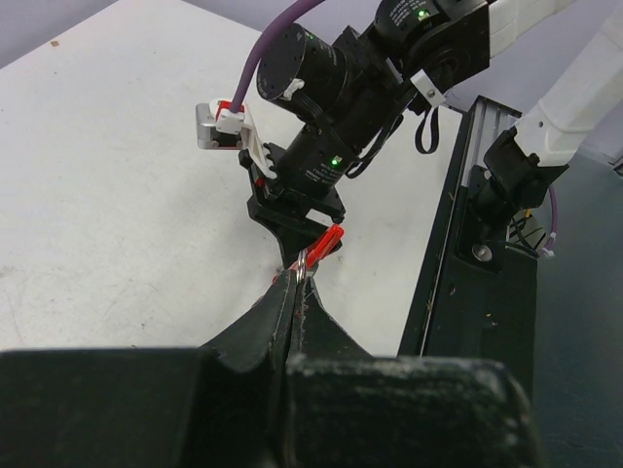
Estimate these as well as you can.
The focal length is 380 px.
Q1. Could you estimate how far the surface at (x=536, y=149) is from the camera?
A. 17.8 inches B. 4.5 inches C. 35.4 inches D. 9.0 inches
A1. A

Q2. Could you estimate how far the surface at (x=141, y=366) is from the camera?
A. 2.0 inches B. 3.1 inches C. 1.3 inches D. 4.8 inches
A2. C

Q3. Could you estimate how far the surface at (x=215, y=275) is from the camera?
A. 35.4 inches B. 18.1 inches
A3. B

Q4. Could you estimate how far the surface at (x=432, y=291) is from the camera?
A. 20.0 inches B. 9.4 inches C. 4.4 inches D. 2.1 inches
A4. A

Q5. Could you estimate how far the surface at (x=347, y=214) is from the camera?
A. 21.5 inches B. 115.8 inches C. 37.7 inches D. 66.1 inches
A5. A

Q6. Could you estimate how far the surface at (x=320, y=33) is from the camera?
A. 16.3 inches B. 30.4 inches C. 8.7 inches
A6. B

